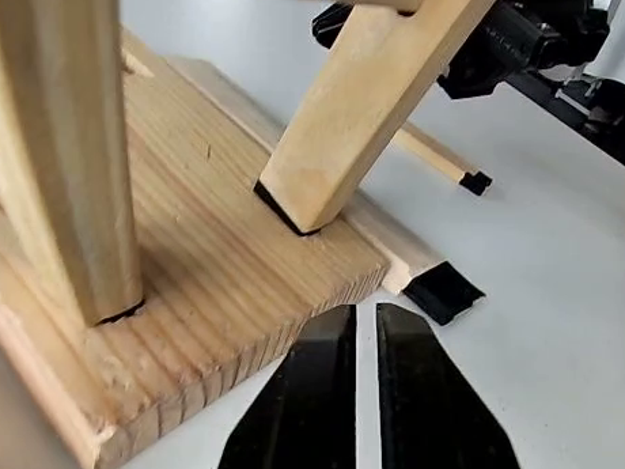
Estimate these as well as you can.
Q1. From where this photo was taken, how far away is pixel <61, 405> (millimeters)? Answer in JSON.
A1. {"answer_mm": 122}

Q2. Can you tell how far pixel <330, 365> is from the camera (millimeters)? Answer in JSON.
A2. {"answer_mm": 67}

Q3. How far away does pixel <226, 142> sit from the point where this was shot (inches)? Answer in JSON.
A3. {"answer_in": 9.3}

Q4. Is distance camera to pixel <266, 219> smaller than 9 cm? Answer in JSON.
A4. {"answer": false}

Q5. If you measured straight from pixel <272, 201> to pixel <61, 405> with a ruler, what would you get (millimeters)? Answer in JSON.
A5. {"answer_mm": 118}

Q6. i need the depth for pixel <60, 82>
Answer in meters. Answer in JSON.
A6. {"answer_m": 0.090}

